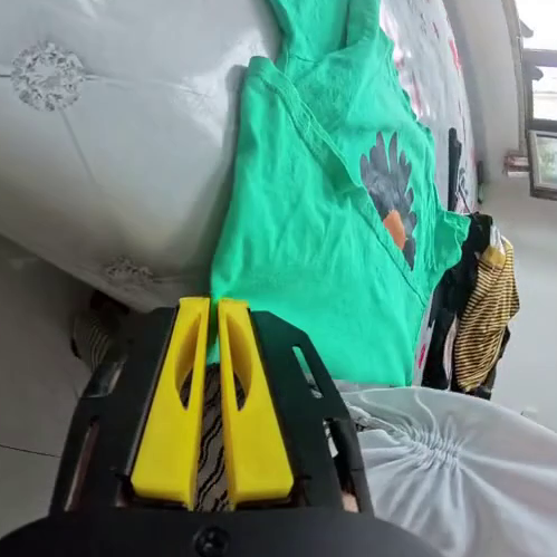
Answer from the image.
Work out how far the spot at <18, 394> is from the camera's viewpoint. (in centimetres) Approximately 68.4 cm
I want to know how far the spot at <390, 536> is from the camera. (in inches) Approximately 1.8 in
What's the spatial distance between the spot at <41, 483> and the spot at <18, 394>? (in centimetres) Approximately 38.3 cm
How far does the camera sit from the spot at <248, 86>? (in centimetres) Approximately 19.2 cm
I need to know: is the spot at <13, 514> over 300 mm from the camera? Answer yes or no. Yes
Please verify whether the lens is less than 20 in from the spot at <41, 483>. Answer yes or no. No
